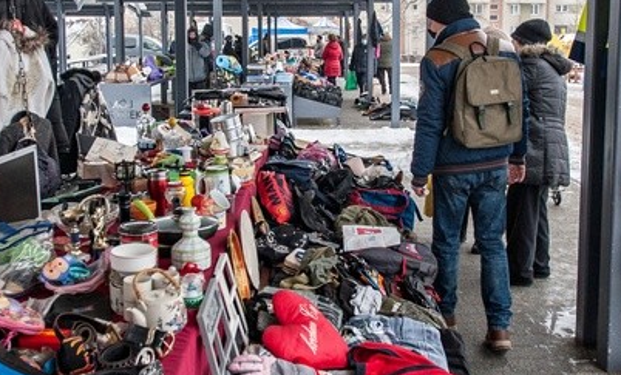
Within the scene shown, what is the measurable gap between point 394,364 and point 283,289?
1010mm

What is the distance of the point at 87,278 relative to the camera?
3399 millimetres

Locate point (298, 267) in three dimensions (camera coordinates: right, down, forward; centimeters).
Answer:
(-6, 42, 483)

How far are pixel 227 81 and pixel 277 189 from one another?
320 inches

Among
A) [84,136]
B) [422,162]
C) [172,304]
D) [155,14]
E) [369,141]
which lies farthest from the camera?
[155,14]

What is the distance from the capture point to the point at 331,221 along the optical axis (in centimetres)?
640

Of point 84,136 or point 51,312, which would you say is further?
point 84,136

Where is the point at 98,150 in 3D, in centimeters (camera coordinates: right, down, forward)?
(-136, -23, 615)

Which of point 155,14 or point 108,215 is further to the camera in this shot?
point 155,14

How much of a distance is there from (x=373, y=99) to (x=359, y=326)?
1897 cm

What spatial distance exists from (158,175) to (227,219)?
1.50ft

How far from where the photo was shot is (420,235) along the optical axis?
9.03 m

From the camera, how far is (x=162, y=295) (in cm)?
285

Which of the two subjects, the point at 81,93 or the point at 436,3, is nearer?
the point at 436,3

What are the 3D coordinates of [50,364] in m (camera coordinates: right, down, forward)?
(-0.71, 0.49, 2.57)

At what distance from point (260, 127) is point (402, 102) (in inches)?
539

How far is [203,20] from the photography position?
47120mm

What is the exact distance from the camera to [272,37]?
41806 millimetres

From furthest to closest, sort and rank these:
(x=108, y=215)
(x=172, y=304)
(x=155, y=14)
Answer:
(x=155, y=14) → (x=108, y=215) → (x=172, y=304)

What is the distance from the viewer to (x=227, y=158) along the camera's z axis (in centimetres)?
600

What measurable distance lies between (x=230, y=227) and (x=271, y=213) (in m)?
1.68

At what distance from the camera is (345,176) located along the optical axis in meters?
7.43

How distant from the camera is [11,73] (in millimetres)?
5451
